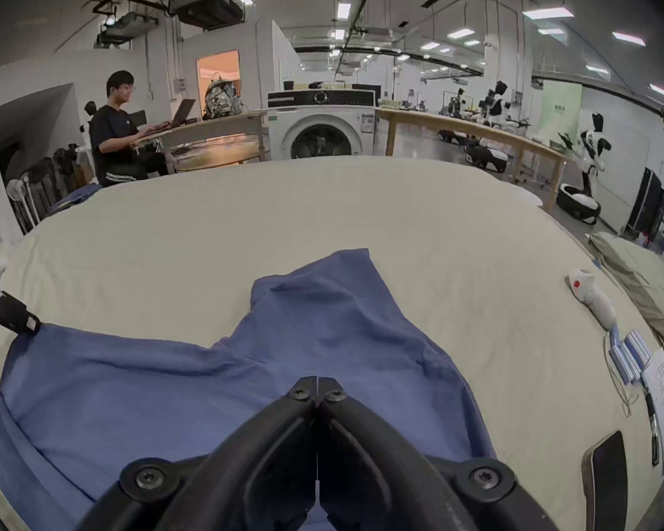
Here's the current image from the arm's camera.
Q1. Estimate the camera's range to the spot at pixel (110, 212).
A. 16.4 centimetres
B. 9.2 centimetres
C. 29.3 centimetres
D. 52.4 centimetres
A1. D

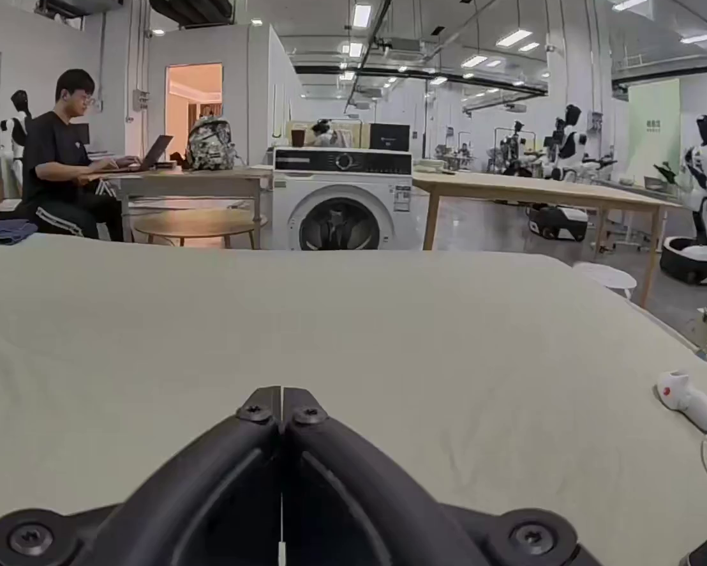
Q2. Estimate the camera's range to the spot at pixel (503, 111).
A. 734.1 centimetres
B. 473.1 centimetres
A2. A

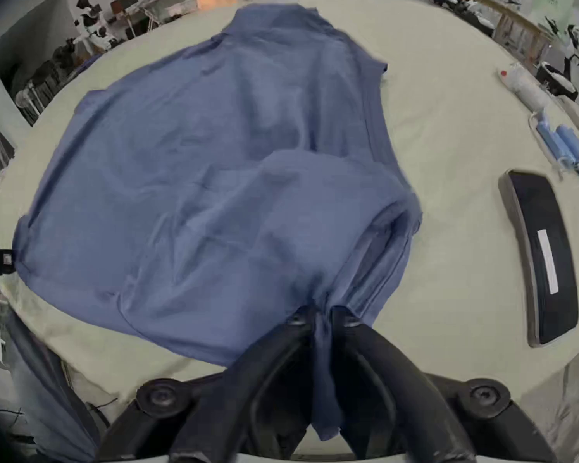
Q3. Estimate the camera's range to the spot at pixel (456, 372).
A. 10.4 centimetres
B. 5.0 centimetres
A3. A

